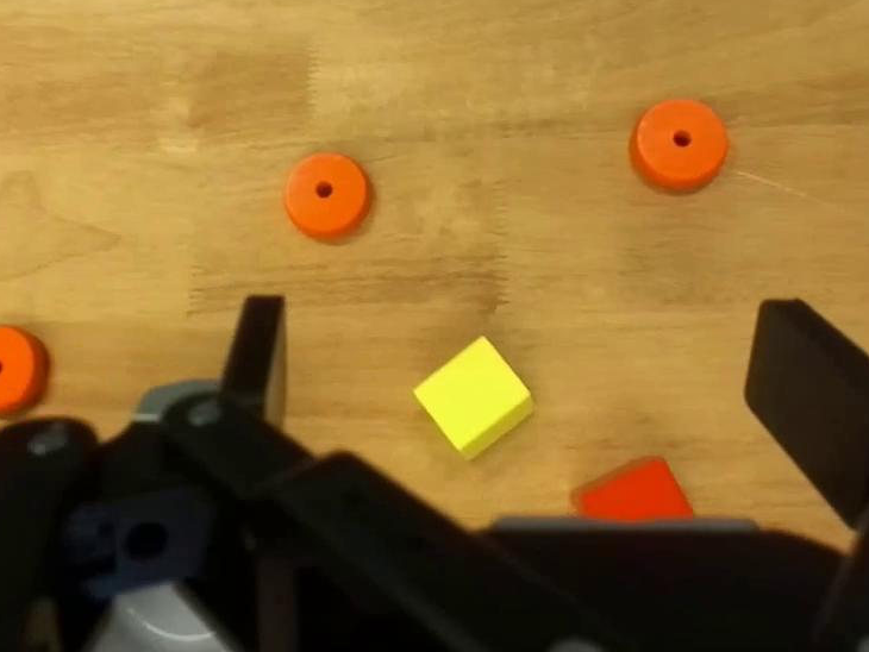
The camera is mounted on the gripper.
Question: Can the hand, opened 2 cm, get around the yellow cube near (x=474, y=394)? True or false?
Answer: False

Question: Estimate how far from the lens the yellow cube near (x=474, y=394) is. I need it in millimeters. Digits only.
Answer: 322

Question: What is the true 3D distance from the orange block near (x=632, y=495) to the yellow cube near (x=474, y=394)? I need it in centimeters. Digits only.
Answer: 6.4

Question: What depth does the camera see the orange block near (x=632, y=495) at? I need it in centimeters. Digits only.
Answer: 30.2

